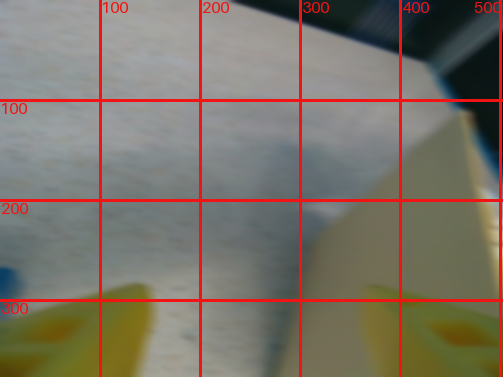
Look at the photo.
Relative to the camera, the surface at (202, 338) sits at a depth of 22 cm.
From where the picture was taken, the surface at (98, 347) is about 6 cm away.
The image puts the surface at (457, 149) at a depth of 15 cm.
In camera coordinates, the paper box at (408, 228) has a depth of 15 cm.
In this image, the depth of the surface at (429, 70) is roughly 70 cm.
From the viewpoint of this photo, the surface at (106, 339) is 7 cm away.
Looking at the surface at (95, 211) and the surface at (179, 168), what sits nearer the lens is the surface at (95, 211).
